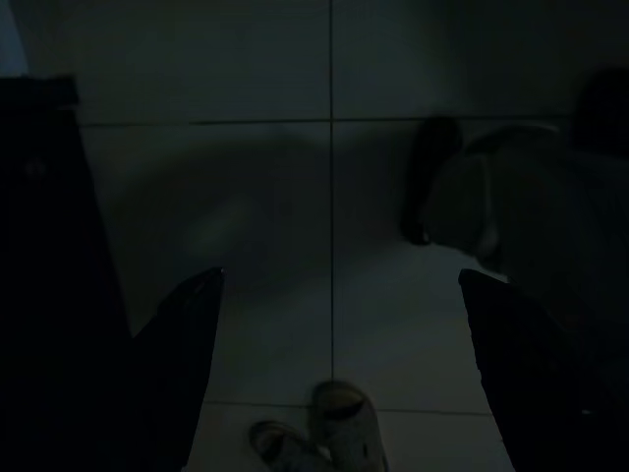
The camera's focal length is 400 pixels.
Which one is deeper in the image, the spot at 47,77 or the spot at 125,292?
the spot at 125,292
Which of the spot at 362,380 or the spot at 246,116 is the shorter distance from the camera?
the spot at 246,116
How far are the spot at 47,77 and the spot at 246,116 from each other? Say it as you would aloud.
twenty-seven centimetres
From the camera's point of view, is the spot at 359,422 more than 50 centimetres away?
yes
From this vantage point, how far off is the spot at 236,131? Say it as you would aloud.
fifty-eight centimetres
